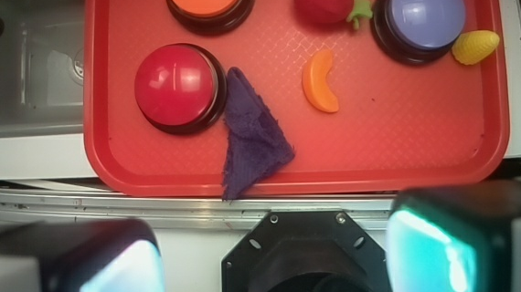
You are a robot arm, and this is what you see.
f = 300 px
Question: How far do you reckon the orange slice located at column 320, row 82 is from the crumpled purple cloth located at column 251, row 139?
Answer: Around 3.2 inches

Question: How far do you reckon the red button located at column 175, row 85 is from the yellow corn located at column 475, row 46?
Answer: Around 10.7 inches

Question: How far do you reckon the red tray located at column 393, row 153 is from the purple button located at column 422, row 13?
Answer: Around 5.2 inches

